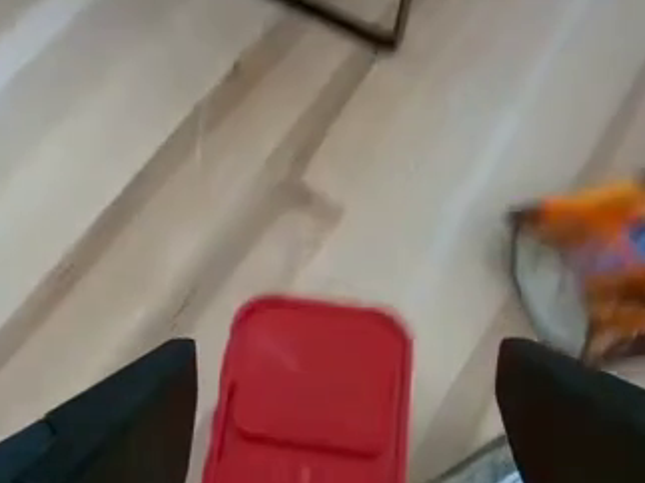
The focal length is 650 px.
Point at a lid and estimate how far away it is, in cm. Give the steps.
Pixel: (308, 450)
Edge pixels: (214, 421), (403, 447)
Span in the image = √((403 - 214)² + (447 - 421)²) = 191 px
Physical span ≈ 4.7 cm
Depth = focal length × physical span / span in the image = 650 × 4.7 / 191 = 16.0 cm
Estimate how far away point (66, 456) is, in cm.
6.6
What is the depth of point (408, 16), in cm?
33.0
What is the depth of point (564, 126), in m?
0.30
